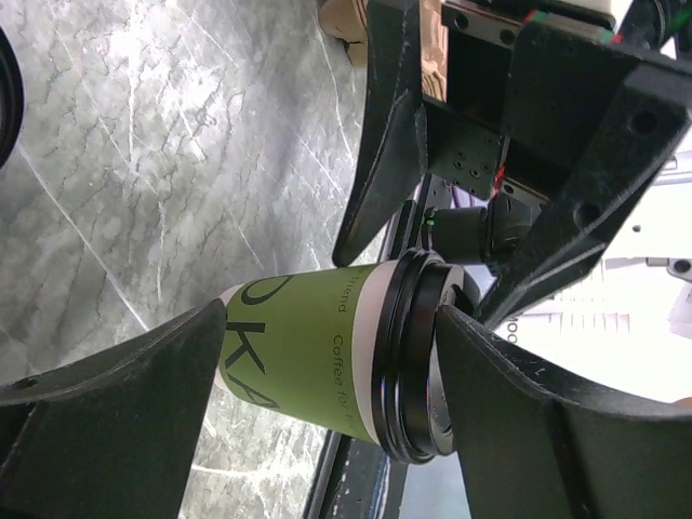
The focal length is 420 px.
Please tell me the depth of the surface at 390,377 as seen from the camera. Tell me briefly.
The estimated depth of the surface at 390,377 from the camera is 14.7 cm.
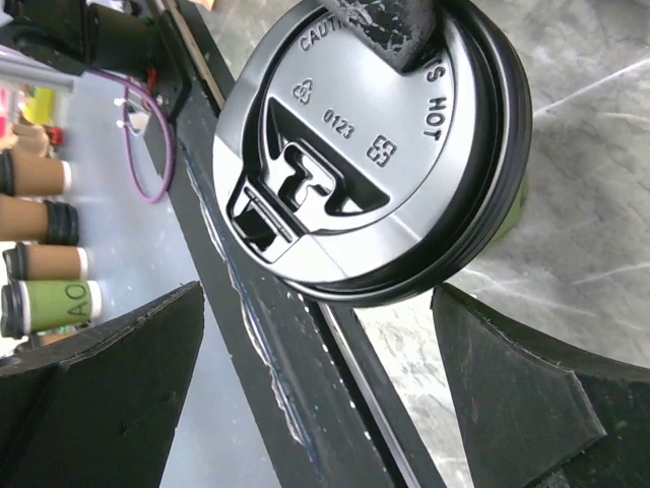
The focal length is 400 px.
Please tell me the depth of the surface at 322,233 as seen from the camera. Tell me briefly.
The estimated depth of the surface at 322,233 from the camera is 10.4 cm.
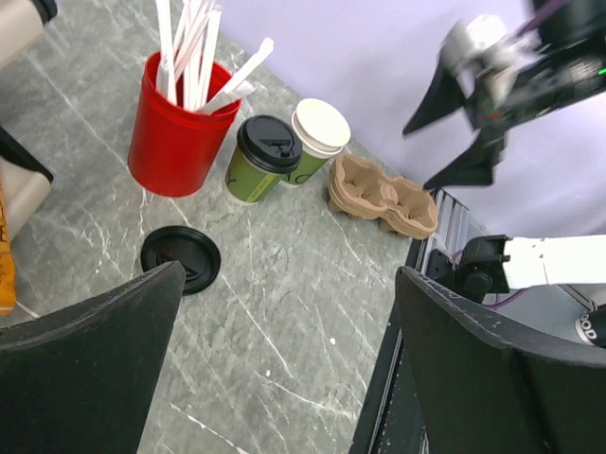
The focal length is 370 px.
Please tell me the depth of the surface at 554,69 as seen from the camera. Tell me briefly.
The estimated depth of the surface at 554,69 from the camera is 36.3 cm.
